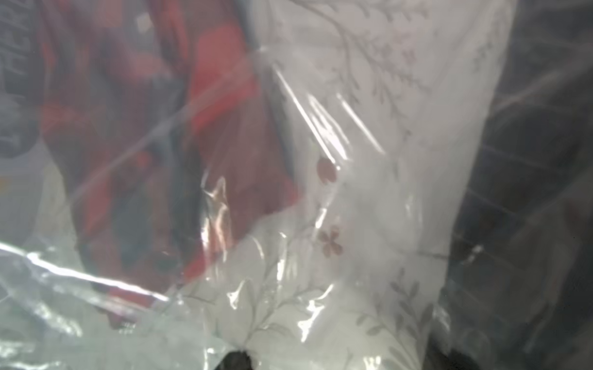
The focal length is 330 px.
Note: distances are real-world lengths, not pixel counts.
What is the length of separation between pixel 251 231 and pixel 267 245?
0.013 metres

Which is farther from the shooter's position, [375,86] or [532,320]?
[375,86]

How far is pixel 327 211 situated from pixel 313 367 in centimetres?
6.1

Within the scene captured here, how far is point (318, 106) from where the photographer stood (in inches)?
5.27

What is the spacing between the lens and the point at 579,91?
2.87 inches

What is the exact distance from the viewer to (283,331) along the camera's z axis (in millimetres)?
147

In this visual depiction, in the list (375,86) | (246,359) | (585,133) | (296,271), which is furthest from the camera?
(296,271)

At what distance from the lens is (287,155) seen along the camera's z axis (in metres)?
0.146

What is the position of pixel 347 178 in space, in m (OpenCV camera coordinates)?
(0.020, -0.002, 0.125)

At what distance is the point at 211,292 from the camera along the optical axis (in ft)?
0.612

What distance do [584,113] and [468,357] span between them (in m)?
0.069

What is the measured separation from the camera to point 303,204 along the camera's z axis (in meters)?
0.140

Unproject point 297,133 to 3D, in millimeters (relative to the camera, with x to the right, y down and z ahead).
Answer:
(1, -21, 141)

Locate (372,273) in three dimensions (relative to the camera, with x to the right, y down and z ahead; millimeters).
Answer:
(28, 30, 117)

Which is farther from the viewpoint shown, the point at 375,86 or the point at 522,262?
the point at 375,86

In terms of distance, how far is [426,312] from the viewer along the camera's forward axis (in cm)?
10.2

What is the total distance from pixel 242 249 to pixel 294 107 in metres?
0.071

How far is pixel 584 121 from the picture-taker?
72 millimetres

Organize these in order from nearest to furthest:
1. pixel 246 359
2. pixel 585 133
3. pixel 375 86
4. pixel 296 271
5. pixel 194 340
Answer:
1. pixel 585 133
2. pixel 246 359
3. pixel 375 86
4. pixel 296 271
5. pixel 194 340

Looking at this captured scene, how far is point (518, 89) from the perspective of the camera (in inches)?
3.25

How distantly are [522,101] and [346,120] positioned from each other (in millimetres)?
60
